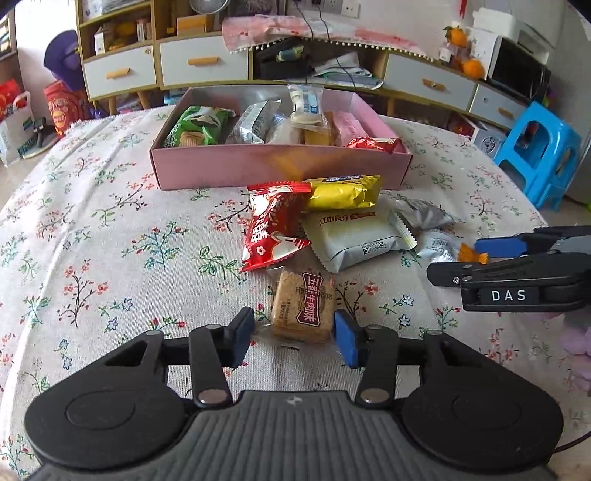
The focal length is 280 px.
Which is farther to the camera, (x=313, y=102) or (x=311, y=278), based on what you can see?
(x=313, y=102)

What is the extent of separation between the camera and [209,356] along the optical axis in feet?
0.260

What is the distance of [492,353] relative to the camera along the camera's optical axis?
0.519ft

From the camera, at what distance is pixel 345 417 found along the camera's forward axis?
5.3 cm

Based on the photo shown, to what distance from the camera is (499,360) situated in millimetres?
154

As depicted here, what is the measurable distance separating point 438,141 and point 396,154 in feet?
0.764

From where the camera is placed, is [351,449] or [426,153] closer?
[351,449]

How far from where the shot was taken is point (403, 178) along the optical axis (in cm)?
27.0

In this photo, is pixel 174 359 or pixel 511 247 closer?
pixel 174 359

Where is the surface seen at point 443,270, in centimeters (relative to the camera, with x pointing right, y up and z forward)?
(11.2, -1.4, 18.2)

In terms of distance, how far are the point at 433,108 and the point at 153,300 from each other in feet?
5.386

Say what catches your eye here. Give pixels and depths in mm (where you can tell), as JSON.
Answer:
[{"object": "blue stool", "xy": [539, 148]}, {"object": "pink box", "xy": [229, 168], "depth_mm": 236}, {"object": "floral cloth", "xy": [111, 241], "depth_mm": 197}, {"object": "brown biscuit packet", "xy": [301, 305], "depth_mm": 154}]

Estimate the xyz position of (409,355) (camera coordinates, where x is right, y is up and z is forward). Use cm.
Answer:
(4.2, -3.7, 8.8)

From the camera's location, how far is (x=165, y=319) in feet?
0.527

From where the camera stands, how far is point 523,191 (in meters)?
0.936

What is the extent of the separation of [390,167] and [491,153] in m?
1.379

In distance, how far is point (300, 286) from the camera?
162mm

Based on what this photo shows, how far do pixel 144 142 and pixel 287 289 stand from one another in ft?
0.969
